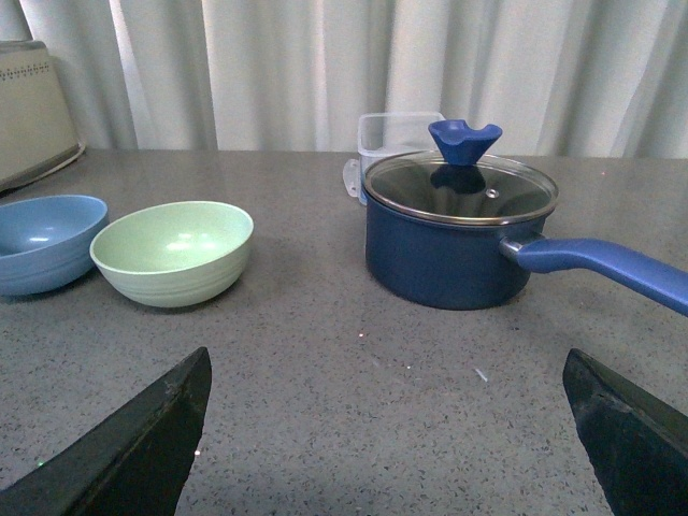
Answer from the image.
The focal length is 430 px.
Is pixel <318, 197> located more distant from the camera compared to pixel <278, 162>? True or false?
False.
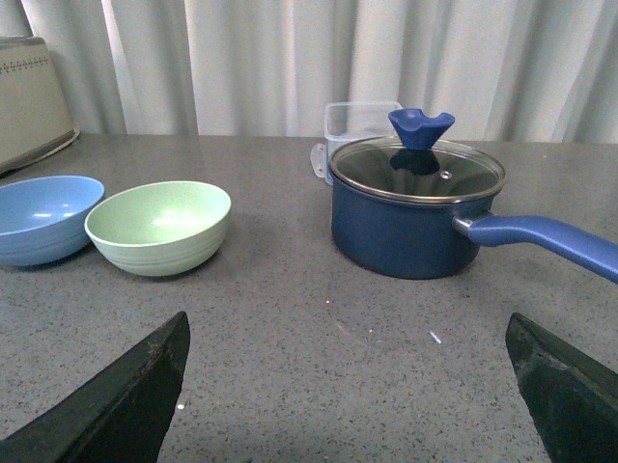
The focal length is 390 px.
Is pixel <109, 270> located more distant from the camera compared to pixel <157, 172>? True or false?
False.
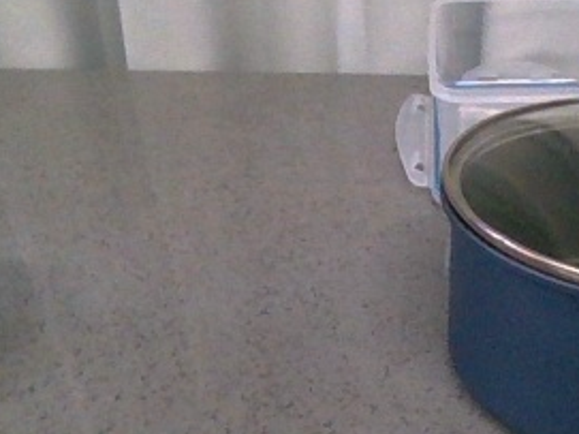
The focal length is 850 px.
Is pixel <137, 291> located more distant from the camera compared to pixel <458, 394>? True or false?
True.
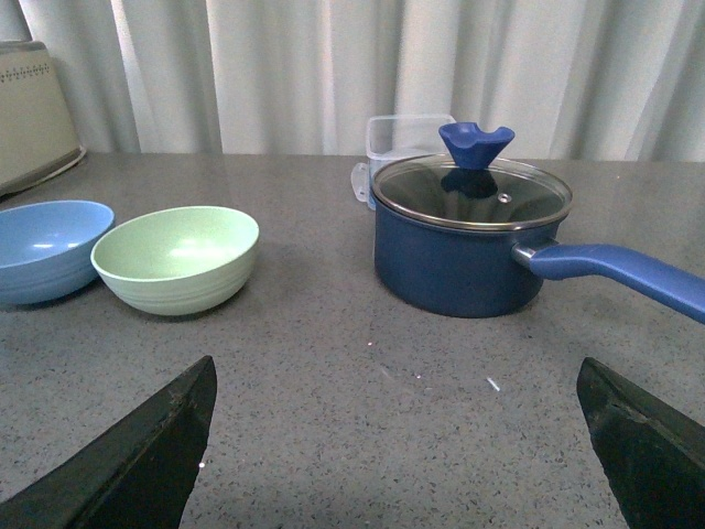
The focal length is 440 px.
Is pixel <263, 66> located more distant from the camera compared to pixel <225, 378>? True or false?
True.
